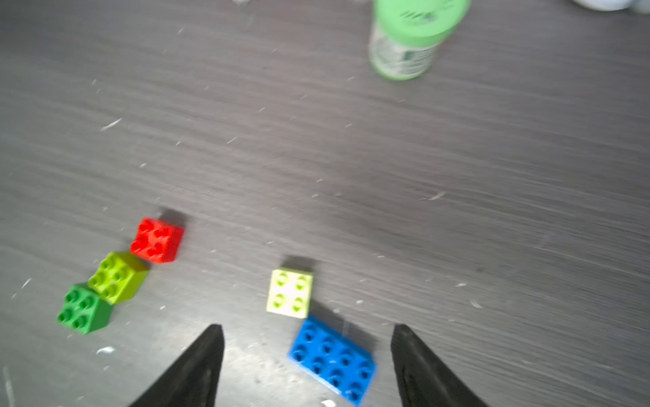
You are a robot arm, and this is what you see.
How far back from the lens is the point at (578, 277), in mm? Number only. 184
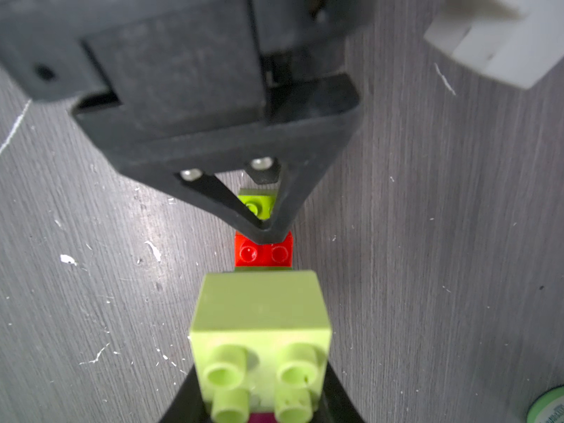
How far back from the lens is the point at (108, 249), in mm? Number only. 159
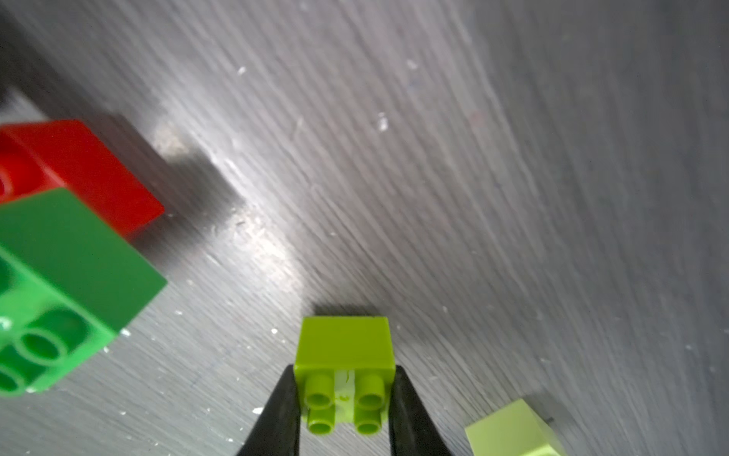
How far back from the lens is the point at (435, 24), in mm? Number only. 67
